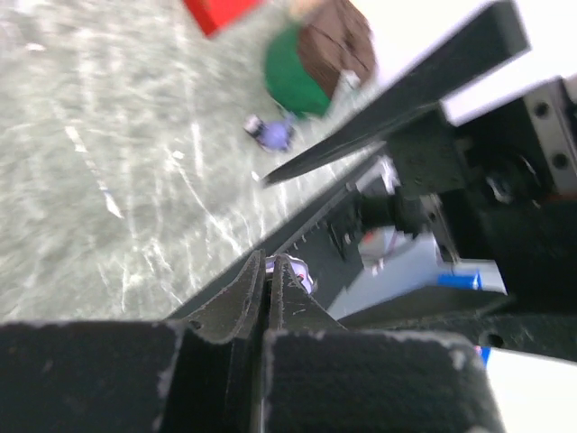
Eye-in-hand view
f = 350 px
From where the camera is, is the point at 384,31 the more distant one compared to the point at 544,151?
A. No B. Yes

B

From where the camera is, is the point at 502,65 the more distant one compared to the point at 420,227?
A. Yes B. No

B

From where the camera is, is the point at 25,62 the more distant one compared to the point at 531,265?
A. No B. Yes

B

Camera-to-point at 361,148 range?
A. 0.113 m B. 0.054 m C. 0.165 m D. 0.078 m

C

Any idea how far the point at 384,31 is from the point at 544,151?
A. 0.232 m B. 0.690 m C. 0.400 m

B

